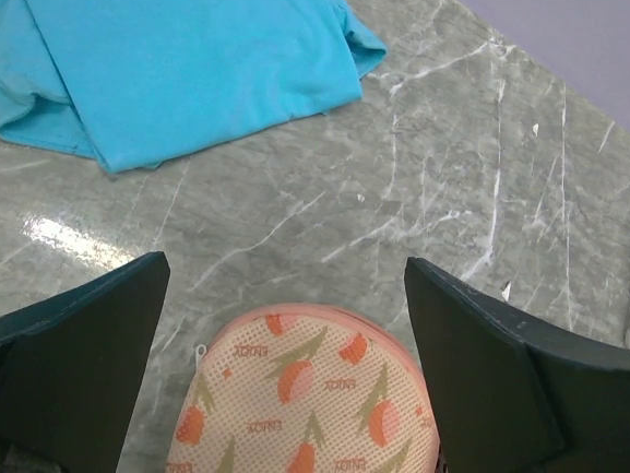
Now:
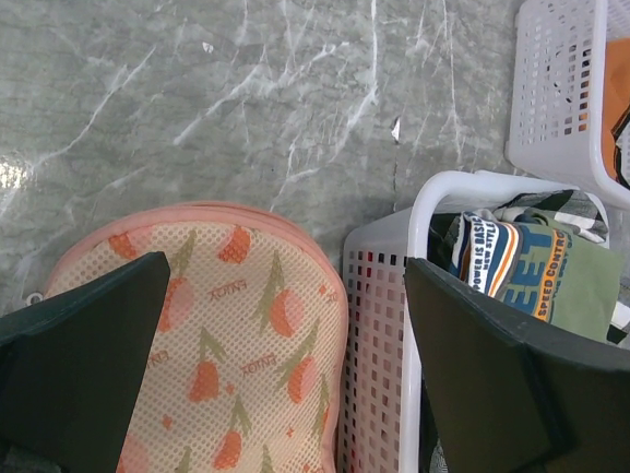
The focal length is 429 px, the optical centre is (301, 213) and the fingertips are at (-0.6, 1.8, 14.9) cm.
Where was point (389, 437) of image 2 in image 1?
out of view
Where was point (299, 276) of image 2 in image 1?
[400, 392]
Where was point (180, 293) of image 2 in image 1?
[304, 374]
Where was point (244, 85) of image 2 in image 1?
[381, 229]
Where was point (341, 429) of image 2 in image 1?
out of view
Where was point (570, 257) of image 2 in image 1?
out of view
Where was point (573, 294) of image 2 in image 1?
out of view
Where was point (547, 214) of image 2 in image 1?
out of view
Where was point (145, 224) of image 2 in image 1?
[293, 312]
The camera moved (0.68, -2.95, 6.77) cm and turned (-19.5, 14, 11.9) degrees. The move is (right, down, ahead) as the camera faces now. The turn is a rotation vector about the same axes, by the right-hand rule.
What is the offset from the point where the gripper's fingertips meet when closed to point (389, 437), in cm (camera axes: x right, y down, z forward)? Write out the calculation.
In image 1: out of view, so can't triangulate
Estimated depth: about 23.6 cm
Right of the camera = (x - centre x) * depth / focal length = (389 - 301) * 23.6 / 429 = 4.8 cm
Down from the camera = (y - centre y) * depth / focal length = (437 - 213) * 23.6 / 429 = 12.3 cm
From the fingertips = (right, down, depth) - fingertips = (4.8, 12.3, 23.6) - (-0.6, 1.8, 14.9) = (5.4, 10.5, 8.7) cm
Is that point where the fingertips would close? no
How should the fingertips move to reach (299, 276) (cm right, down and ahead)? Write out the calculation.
In image 1: (400, 392)
Lens distortion: small
With the camera's turn undone = (400, 392) rotated by (19.5, -14, -11.9) degrees = (307, 223)
Disparity in y = 223 - 276 = -53 px
Pixels from centre = 223 - 213 = 10 px
Depth = (focal length * move down - pixels from centre * move ahead) / disparity = (429 * (-2.95) - 10 * 6.77) / (-53) = (-1265.55 - 67.7) / (-53) = -1333.25 / (-53) = 25.2 cm
Right of the camera = (x - centre x) * depth / focal length = (299 - 301) * 25.2 / 429 = -0.1 cm
Down from the camera = (y - centre y) * depth / focal length = (276 - 213) * 25.2 / 429 = 3.7 cm
From the fingertips = (right, down, depth) - fingertips = (-0.1, 3.7, 25.2) - (-0.6, 1.8, 14.9) = (0.5, 1.9, 10.3) cm
Is that point where the fingertips would close? no
